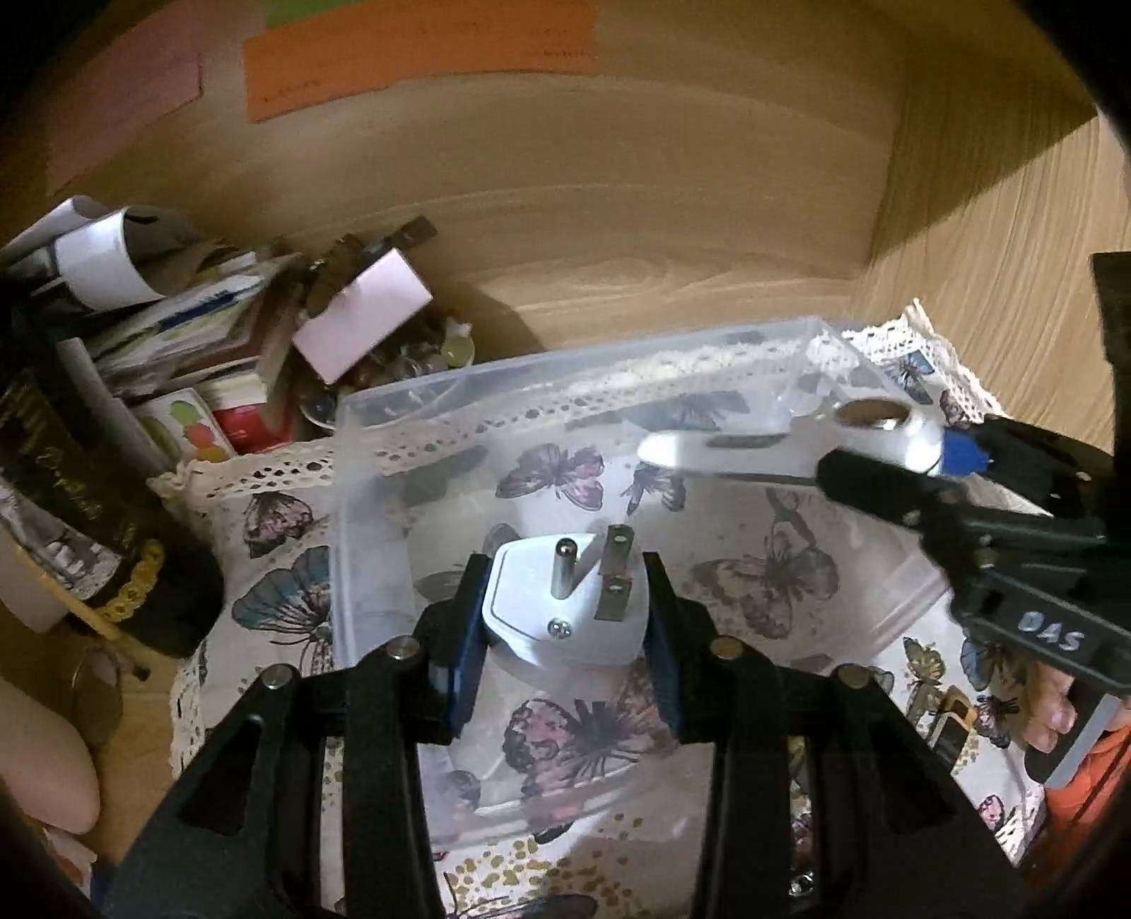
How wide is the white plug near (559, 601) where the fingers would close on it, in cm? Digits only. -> 4.0
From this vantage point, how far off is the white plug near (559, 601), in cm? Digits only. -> 9.6
